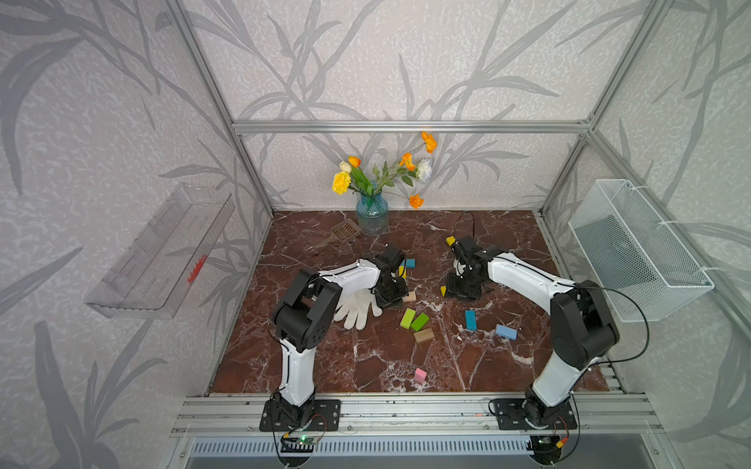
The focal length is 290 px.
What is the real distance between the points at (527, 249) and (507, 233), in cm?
9.7
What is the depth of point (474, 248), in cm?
75.5
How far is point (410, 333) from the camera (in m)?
0.891
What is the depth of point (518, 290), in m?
0.602
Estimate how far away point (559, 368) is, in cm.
55.8
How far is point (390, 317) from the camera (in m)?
0.930
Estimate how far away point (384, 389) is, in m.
0.797
